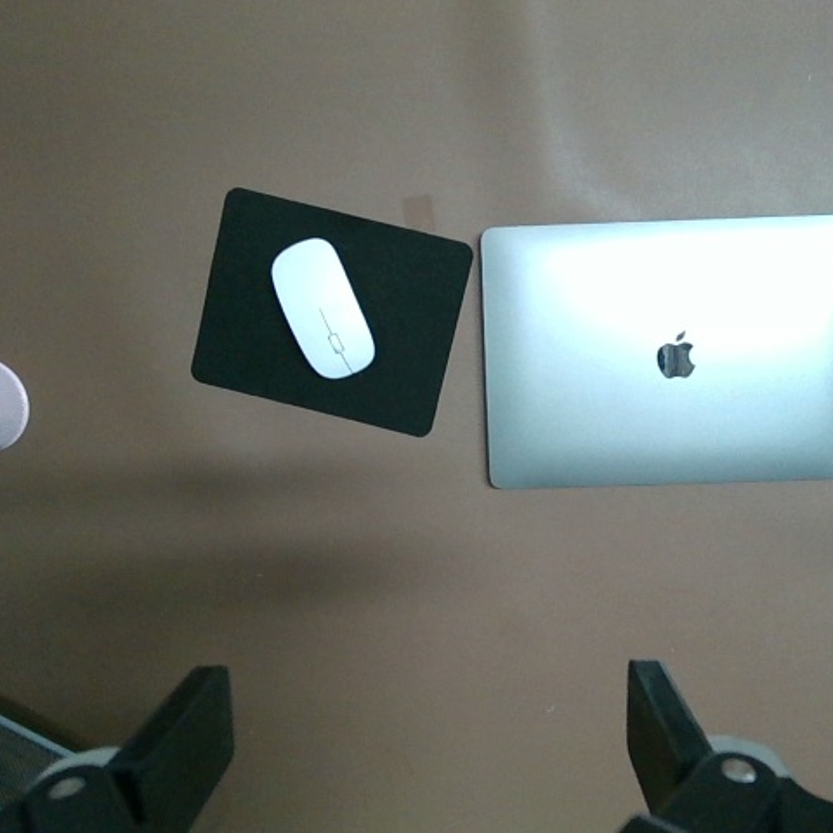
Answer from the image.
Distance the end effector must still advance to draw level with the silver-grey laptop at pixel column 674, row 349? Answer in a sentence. Looking down the gripper's axis, the fingertips are behind the silver-grey laptop at pixel column 674, row 349 by 38.5 cm.
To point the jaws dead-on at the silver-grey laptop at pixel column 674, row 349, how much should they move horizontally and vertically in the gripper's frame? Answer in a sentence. Centering the claw on the silver-grey laptop at pixel column 674, row 349 means moving it 16.9 cm right and 8.9 cm up.
